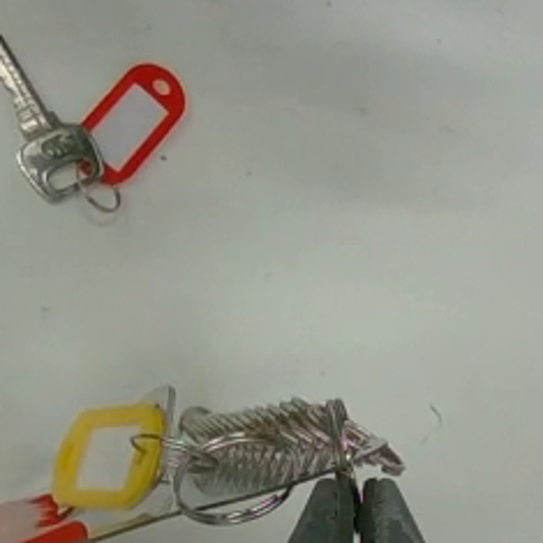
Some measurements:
Prompt: In the real world, how wide is the red-tagged key at pixel x=144, y=107 in centimeters? Number only.
Response: 2.2

Prompt: How far off is the red-tagged key at pixel x=144, y=107 from whoever took this picture in centimeters? Number only.
Response: 29.6

